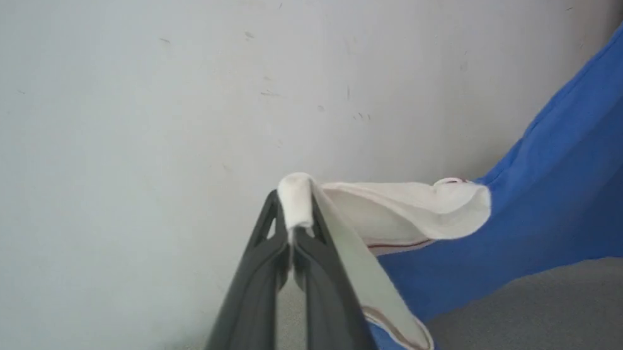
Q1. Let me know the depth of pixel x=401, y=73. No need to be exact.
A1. The depth is 62 centimetres.

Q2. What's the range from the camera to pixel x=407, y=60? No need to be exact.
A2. About 61 centimetres.

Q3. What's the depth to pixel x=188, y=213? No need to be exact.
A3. 55 centimetres or so.

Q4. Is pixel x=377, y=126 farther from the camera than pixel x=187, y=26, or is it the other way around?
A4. Pixel x=377, y=126, it's more distant.

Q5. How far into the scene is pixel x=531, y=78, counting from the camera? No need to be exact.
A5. I'd estimate 78 centimetres.

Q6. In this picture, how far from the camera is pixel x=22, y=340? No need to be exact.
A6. It's roughly 51 centimetres from the lens.

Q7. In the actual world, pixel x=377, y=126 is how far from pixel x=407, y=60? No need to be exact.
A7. My estimate is 14 centimetres.

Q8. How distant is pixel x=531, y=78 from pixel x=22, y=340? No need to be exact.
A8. Estimated: 122 centimetres.

